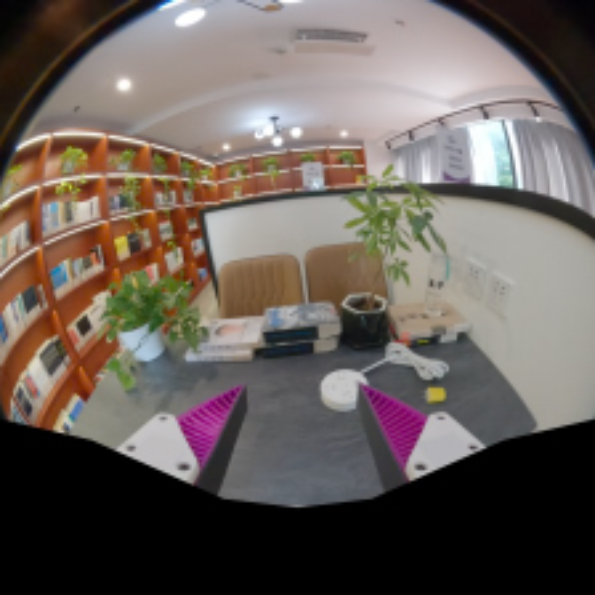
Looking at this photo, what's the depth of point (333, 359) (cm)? 58.4 cm
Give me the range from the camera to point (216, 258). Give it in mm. 1642 mm
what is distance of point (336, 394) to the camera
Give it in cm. 43.8 cm
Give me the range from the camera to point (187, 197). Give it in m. 3.241 m
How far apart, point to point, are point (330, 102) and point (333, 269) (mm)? 2242 mm
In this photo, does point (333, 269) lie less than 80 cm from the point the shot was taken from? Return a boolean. false
